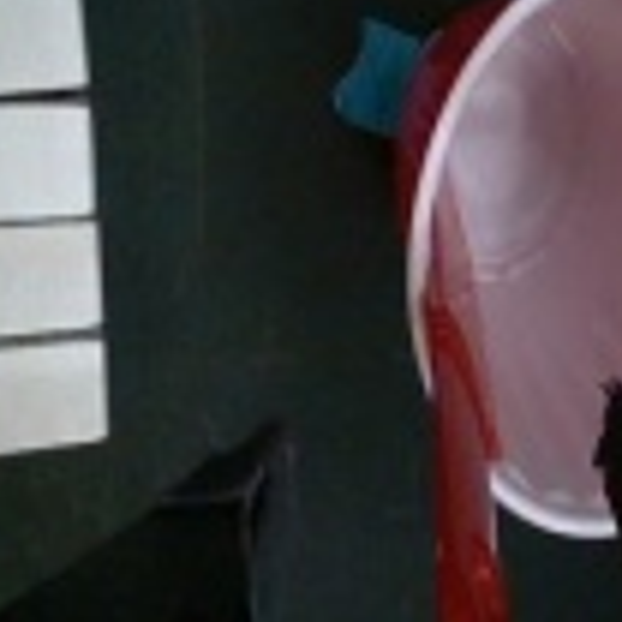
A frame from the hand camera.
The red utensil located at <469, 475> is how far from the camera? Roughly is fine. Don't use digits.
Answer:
six inches
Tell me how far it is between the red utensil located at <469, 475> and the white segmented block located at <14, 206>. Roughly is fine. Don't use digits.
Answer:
six inches
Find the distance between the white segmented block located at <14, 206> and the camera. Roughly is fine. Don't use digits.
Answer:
nine inches
